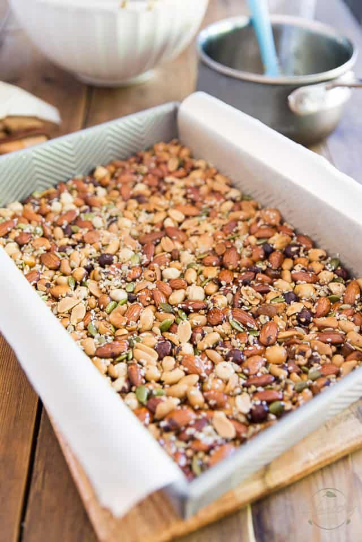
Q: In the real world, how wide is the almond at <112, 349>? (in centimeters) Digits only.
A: 1.1
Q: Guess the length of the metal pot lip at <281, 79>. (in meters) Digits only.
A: 0.153
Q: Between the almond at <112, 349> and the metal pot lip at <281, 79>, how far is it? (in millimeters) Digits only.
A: 322
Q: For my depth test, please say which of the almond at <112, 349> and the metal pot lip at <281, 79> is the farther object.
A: metal pot lip
